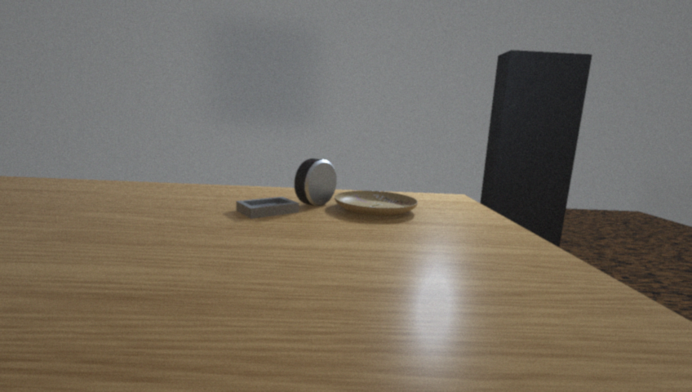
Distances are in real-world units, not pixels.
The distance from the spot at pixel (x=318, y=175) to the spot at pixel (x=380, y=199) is 0.146 m.
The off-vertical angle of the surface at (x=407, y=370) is 90 deg.
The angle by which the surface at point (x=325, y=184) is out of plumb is 0 deg.
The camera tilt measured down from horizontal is 11 deg.
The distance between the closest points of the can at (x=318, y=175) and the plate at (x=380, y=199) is 0.007 m.
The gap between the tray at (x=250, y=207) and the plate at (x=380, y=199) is 0.066 m.
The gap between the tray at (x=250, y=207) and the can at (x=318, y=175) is 0.017 m.
